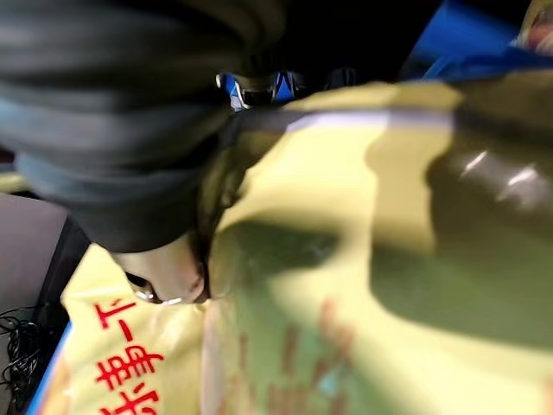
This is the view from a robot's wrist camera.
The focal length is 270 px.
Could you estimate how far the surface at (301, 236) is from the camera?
Roughly 10.3 cm
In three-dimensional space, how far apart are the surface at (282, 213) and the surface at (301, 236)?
Roughly 1.3 cm
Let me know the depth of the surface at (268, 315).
Roughly 10.4 cm
